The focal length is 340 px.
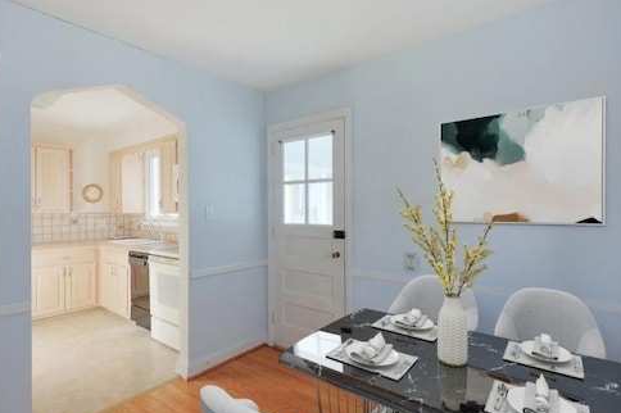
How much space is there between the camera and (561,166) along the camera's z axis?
2020 millimetres

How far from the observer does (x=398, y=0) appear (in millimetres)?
1943

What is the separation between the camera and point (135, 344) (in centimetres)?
317

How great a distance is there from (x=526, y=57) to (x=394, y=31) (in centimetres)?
78

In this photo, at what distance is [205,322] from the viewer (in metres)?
2.76

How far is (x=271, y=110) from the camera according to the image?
3.30m

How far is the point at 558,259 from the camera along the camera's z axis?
2.05 metres

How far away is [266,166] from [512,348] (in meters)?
2.42

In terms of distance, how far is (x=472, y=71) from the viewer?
2.30m

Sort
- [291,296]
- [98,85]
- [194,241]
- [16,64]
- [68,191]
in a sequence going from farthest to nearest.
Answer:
[68,191] > [291,296] > [194,241] > [98,85] > [16,64]

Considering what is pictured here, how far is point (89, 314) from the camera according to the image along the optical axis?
3964mm

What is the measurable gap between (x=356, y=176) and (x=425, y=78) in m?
0.84

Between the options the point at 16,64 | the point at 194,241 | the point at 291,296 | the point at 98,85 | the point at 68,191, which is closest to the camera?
the point at 16,64

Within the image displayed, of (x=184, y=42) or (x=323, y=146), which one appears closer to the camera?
(x=184, y=42)

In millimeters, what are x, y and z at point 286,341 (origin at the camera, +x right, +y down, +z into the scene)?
(-239, 1281, 3186)

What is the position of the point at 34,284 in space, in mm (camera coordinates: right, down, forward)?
(-3161, 888, 3573)

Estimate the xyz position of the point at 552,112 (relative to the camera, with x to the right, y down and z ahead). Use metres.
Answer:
(1.33, -0.52, 2.04)

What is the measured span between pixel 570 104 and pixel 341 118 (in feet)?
4.71

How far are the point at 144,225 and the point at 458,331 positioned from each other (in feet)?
14.5

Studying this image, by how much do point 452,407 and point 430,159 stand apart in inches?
66.9

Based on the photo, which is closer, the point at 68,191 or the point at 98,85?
the point at 98,85

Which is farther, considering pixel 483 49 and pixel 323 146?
pixel 323 146

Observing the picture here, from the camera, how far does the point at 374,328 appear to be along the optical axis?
1691mm
